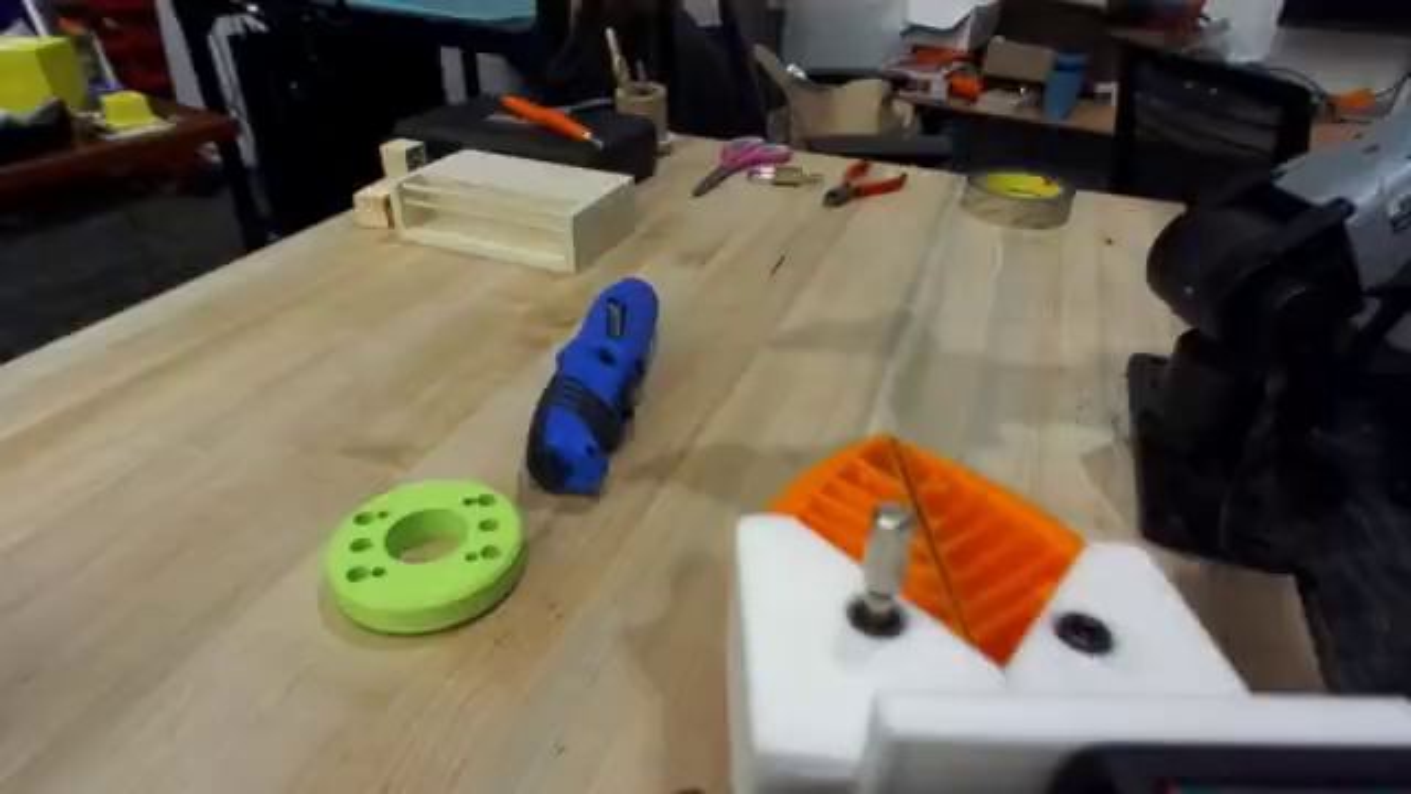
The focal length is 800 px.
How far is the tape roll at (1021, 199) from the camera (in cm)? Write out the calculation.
Real span ≈ 9.8 cm
Edges: (967, 192), (1070, 206)
Apparent span = √((1070 − 967)² + (206 − 192)²) = 104 px
Distance from the camera = focal length × real span ÷ apparent span = 800 × 9.8 ÷ 104 = 75.4 cm
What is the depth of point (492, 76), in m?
2.256
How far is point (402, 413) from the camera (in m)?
0.495
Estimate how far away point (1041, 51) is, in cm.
195.9
